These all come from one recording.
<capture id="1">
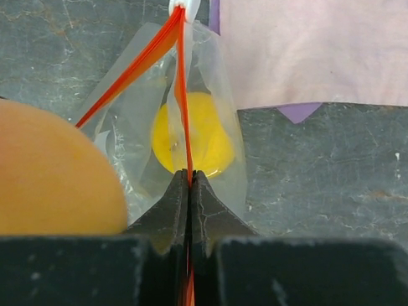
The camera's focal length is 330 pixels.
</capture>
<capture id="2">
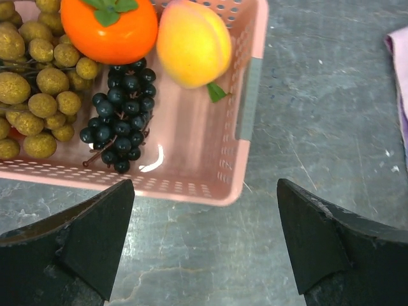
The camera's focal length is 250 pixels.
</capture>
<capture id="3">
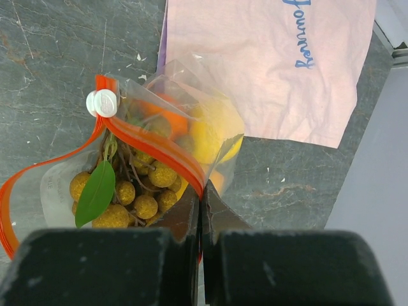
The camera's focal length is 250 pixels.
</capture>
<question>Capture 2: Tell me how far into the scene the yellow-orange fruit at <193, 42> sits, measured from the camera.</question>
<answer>Looks like 9.1 in.</answer>
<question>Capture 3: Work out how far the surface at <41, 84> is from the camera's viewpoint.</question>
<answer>10.8 in.</answer>
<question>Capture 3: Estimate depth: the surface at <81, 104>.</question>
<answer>Roughly 11.7 in from the viewpoint.</answer>
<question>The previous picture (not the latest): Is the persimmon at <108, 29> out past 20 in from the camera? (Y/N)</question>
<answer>N</answer>
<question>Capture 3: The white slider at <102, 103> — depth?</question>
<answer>Depth: 5.4 in.</answer>
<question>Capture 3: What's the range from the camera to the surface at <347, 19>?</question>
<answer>Close to 17.6 in.</answer>
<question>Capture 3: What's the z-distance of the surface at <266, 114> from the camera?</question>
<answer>It's about 16.4 in away.</answer>
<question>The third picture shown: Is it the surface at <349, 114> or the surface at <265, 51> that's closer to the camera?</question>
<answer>The nearer one is the surface at <265, 51>.</answer>
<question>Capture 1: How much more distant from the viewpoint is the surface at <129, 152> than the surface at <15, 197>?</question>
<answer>The surface at <129, 152> is farther by 11.2 in.</answer>
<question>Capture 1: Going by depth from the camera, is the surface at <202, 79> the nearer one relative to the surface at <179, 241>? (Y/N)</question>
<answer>N</answer>
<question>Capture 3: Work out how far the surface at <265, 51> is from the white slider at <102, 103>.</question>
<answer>I'd say 12.4 in.</answer>
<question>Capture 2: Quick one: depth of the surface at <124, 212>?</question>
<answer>Its depth is about 5.2 in.</answer>
